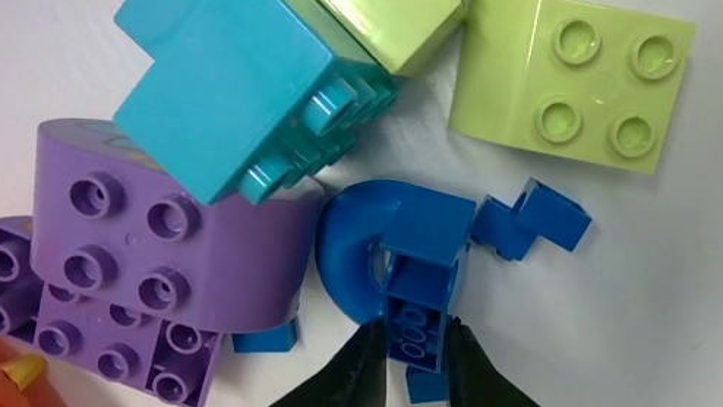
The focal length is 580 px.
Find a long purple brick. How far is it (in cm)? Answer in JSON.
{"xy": [123, 239], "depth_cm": 11.8}
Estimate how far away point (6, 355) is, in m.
0.171
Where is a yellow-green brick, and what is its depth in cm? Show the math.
Position in the image: (570, 78)
Edge pixels: (461, 59), (675, 99)
Size in pixels = √((675 − 461)² + (99 − 59)²) = 218 px
Actual size ≈ 4.8 cm
Depth = focal length × actual size / size in pixels = 580 × 4.8 / 218 = 12.8 cm
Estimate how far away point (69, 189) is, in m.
0.113
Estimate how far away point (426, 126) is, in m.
0.143
